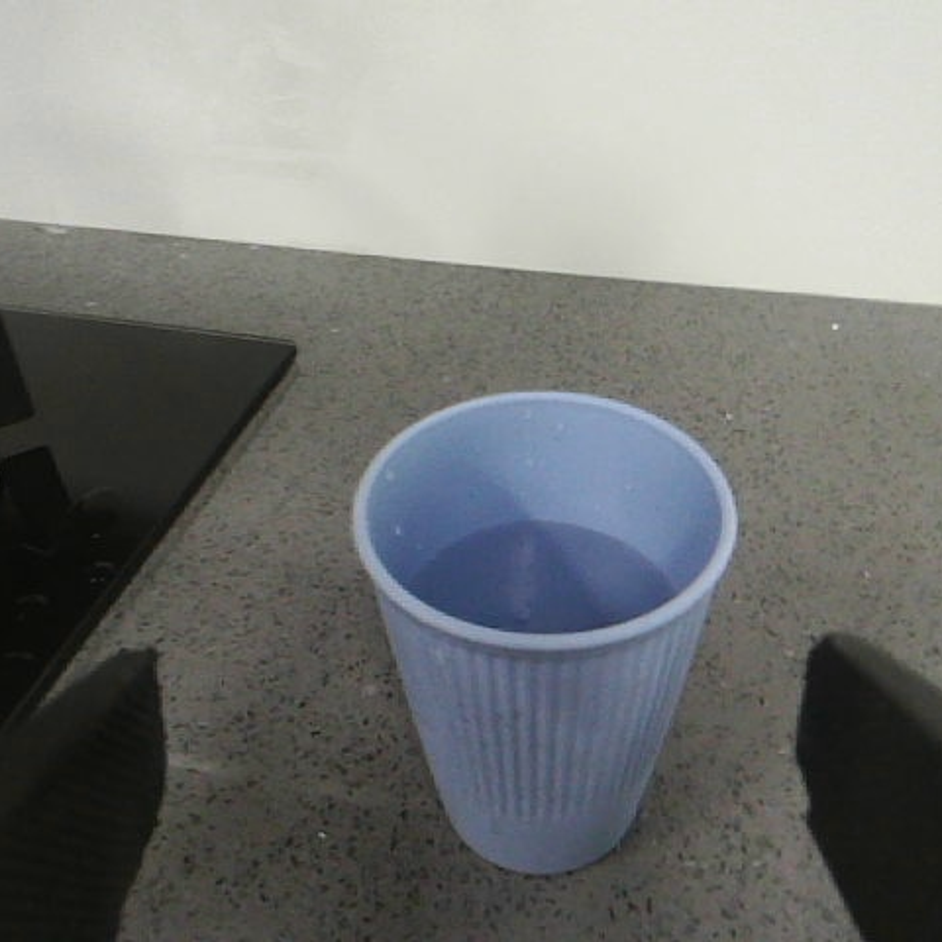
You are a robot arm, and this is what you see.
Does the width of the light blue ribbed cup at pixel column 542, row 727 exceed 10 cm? No
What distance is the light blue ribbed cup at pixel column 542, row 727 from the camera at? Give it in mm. It's 195 mm away.
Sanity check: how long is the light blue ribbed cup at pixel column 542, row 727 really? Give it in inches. Estimated 4.3 in.
